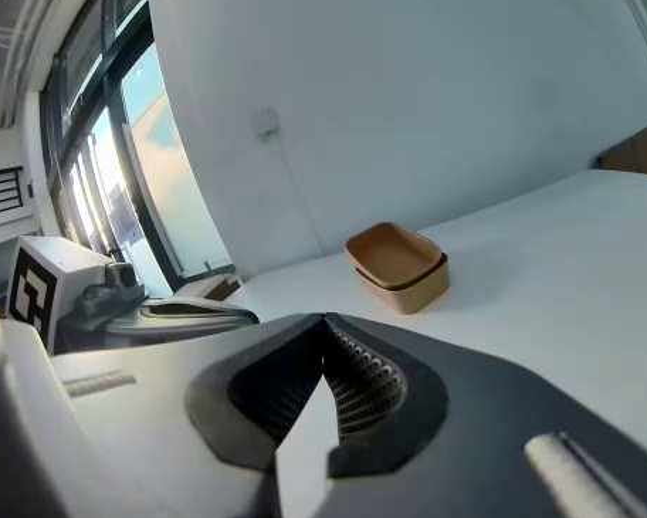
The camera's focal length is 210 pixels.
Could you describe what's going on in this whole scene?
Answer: A gripper with dark, textured fingers reaches toward a white surface where tan, rounded-corner containers sit stacked together. A plain pale wall rises behind them, with tall dark-framed windows letting in daylight on the left. Some gray and black equipment and a white box with a black-and-white geometric symbol are also on the left.
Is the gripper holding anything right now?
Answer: No, there is nothing between the gripper's fingers.
What's the additional depth of the spot at [165, 163] compared with the container seen at [397, 266]? Report lengths in cm. Just the number.
Answer: 76.3
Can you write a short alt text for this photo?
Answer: A robot gripper faces a white table with tan, rounded-corner containers stacked near a pale wall.
